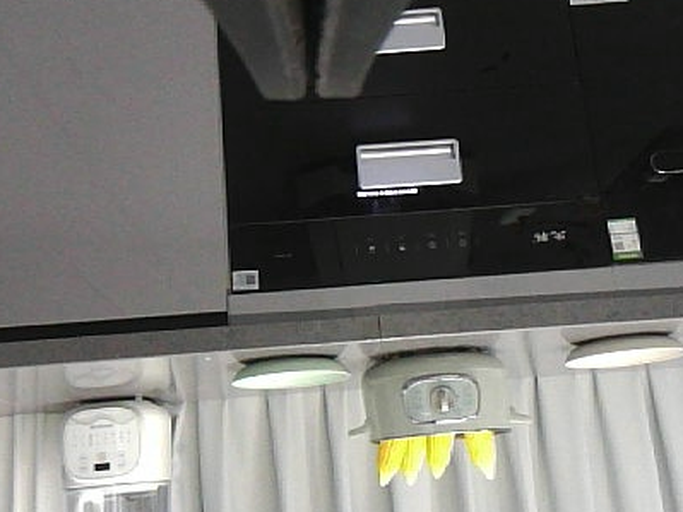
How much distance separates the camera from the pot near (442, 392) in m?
Around 1.33 meters.
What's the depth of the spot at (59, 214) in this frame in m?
Around 1.31 meters.
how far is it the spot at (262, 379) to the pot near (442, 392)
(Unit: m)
Around 0.30 meters.
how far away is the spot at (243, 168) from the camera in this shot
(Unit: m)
Around 1.34 meters.
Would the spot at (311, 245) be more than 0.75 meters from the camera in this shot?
Yes.
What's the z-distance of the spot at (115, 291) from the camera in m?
Around 1.28 meters.
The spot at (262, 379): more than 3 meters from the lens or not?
No.
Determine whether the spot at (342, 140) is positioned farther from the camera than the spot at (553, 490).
No.
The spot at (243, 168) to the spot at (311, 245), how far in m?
Around 0.17 meters.
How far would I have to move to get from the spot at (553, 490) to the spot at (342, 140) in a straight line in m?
Around 0.96 meters.
